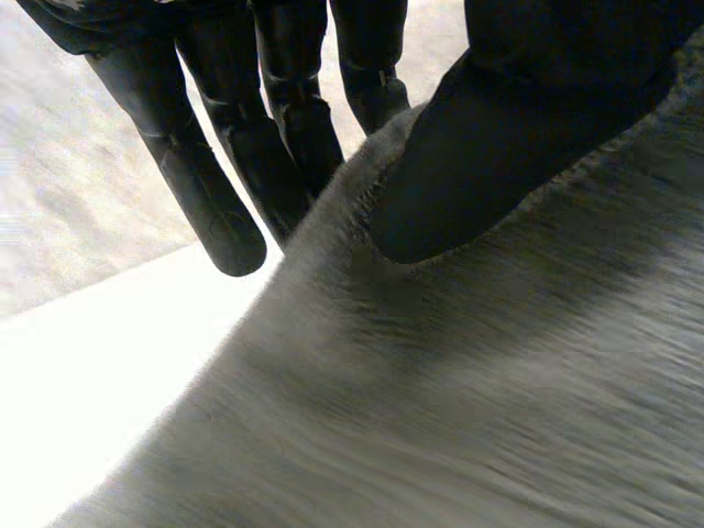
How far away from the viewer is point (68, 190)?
0.51 meters

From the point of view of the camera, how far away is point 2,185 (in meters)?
0.46

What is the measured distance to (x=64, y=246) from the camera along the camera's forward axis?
50.3cm

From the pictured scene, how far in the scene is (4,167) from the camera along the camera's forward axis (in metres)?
0.47

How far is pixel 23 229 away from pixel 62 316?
0.13 m

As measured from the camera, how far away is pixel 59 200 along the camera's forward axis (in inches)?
19.67

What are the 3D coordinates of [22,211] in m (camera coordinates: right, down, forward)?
(-0.368, -0.062, 0.476)

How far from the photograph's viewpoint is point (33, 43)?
47.8 cm

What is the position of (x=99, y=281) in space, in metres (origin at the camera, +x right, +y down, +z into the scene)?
(-0.314, 0.017, 0.532)

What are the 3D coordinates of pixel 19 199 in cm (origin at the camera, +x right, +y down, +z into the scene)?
(-37.0, -7.5, 47.3)

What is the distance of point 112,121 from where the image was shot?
534 millimetres

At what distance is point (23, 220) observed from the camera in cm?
47.7

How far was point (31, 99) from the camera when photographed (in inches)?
18.83
